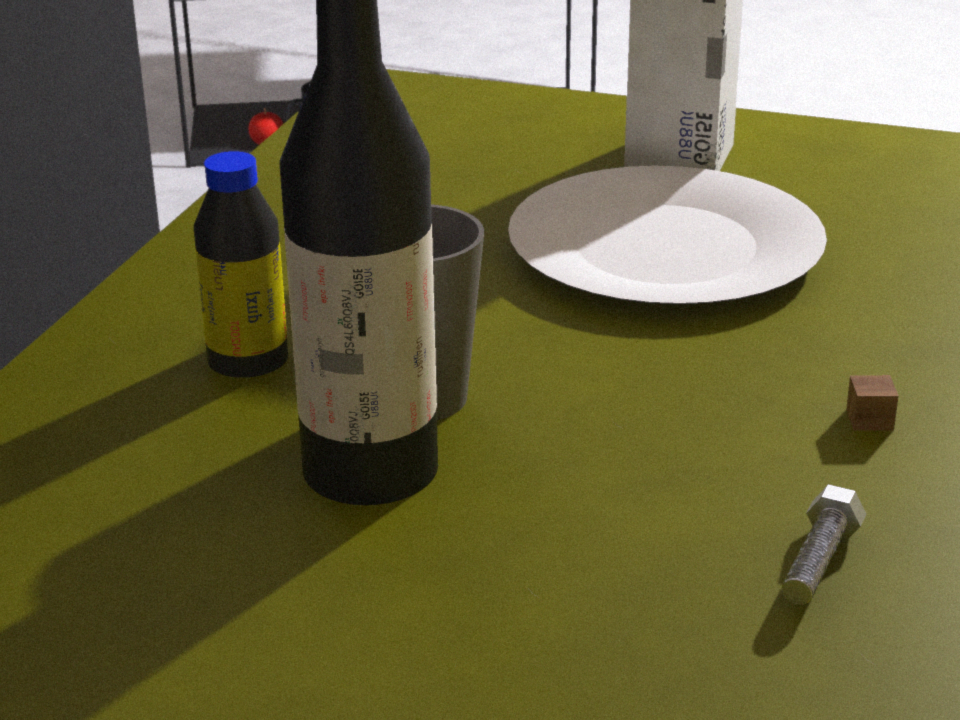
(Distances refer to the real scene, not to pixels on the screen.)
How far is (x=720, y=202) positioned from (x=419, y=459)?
1.351ft

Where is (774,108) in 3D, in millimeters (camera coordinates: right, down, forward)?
(541, -462, 3109)

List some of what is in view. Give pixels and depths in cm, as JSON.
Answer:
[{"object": "plate", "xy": [667, 234], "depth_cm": 119.3}, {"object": "bottle", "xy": [239, 271], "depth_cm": 99.9}]

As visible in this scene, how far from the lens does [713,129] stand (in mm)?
1260

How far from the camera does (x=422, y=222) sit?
85.4 centimetres

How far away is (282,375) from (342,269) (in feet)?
0.678

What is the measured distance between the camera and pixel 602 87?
3.211 meters

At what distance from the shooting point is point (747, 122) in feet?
4.537

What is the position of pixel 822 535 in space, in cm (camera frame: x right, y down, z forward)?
(17.3, 8.9, 85.4)

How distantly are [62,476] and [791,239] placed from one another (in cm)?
52.3

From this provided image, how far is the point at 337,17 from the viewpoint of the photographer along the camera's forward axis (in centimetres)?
80.3

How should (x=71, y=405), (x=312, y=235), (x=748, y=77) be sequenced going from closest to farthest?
(x=312, y=235), (x=71, y=405), (x=748, y=77)

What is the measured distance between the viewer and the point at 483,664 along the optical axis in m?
0.800

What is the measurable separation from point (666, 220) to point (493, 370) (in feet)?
0.786

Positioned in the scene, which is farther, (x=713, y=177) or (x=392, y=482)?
(x=713, y=177)

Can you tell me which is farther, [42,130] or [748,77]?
[748,77]

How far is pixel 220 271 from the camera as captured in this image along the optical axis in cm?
100.0

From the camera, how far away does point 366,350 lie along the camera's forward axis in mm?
867
